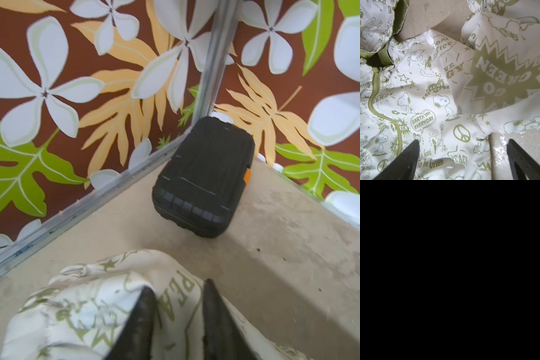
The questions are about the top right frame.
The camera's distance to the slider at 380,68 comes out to 0.255 m.
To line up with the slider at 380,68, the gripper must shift left.
